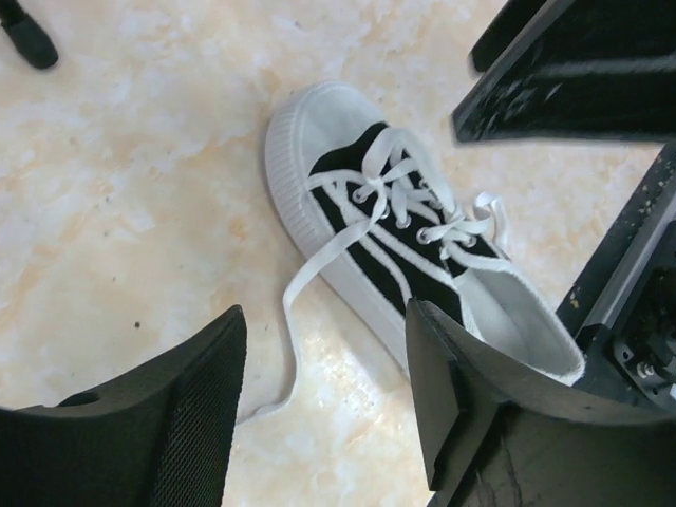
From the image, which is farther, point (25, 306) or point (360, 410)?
point (360, 410)

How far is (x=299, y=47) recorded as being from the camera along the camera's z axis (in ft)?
1.104

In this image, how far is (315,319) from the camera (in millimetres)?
286

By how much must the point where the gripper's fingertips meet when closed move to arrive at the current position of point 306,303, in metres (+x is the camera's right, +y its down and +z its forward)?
(-0.018, 0.012, 0.137)

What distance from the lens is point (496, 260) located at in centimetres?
25.3

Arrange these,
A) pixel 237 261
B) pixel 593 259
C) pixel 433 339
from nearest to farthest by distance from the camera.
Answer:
pixel 433 339 → pixel 237 261 → pixel 593 259

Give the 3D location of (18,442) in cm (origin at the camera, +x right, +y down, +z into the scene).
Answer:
(-3.1, 1.8, 4.3)

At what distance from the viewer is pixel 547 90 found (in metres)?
0.150

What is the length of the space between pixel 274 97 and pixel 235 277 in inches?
5.15

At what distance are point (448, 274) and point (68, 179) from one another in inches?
8.43

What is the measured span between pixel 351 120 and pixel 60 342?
0.203 meters

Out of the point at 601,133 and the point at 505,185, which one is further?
the point at 505,185

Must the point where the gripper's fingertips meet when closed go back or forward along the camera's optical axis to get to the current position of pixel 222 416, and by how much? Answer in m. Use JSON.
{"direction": "back", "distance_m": 0.039}

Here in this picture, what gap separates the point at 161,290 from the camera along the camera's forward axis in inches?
9.94

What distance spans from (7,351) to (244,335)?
0.157 metres

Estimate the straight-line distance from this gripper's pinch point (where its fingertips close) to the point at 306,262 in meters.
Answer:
0.124

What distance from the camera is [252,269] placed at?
0.912 feet

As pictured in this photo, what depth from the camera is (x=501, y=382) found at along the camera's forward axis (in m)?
0.086

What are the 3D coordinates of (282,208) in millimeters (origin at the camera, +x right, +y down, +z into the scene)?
(-34, -27, 280)

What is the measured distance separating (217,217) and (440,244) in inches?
5.26

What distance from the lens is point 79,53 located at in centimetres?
26.8

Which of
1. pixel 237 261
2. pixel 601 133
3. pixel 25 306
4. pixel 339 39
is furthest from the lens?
pixel 339 39

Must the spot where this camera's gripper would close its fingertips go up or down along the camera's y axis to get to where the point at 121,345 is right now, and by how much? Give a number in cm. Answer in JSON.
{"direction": "down", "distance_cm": 2.9}

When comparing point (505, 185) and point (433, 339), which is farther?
point (505, 185)

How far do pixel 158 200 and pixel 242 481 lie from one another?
0.164 meters

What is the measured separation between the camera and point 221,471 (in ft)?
0.366

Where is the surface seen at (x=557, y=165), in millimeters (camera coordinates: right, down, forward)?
(203, -82, 424)
